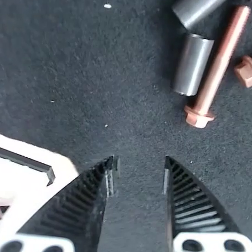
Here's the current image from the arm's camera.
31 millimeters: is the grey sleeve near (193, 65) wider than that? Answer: No
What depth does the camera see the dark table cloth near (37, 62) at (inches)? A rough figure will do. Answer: The depth is 7 inches.
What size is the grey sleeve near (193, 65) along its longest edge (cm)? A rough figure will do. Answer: I make the grey sleeve near (193, 65) about 4 centimeters.
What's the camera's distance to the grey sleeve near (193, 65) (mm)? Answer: About 167 millimeters.
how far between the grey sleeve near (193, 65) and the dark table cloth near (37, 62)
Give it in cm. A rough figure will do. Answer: That's roughly 11 centimeters.
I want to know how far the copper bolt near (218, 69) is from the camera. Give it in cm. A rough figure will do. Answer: 17 centimeters from the camera.
